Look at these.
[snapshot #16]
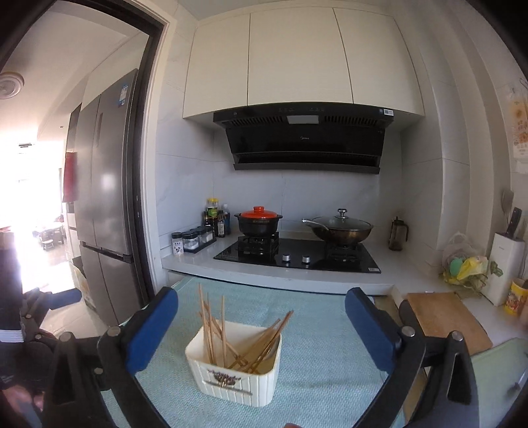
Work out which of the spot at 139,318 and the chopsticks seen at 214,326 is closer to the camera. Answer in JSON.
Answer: {"estimate": "spot at 139,318"}
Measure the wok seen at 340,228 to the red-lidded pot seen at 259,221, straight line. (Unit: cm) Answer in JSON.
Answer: {"estimate_cm": 38.1}
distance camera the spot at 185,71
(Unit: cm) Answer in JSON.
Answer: {"estimate_cm": 85.5}
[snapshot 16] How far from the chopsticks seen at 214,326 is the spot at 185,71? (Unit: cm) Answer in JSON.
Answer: {"estimate_cm": 125.8}
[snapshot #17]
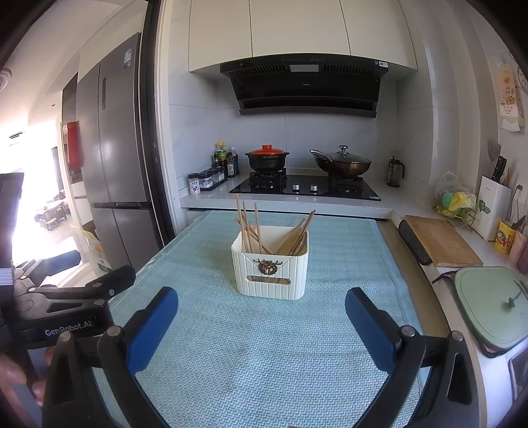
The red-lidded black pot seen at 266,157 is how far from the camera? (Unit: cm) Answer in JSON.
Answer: {"estimate_cm": 102.5}
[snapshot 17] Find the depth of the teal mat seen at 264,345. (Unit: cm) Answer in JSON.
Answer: {"estimate_cm": 33.6}
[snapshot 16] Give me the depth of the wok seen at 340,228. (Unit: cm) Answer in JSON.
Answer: {"estimate_cm": 82.8}
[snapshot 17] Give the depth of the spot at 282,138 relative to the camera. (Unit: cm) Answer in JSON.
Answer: {"estimate_cm": 126.9}
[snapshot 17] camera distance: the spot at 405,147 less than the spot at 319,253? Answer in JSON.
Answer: {"estimate": false}
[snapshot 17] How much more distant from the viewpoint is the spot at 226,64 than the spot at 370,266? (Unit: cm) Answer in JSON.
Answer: {"estimate_cm": 28.2}
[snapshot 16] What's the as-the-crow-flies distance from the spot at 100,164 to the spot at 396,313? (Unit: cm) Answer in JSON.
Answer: {"estimate_cm": 157.7}
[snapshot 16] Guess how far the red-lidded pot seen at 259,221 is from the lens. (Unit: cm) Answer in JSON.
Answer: {"estimate_cm": 97.8}
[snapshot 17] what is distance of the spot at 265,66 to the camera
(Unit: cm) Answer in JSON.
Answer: {"estimate_cm": 78.5}
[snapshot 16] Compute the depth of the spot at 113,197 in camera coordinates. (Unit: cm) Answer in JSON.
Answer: {"estimate_cm": 85.9}
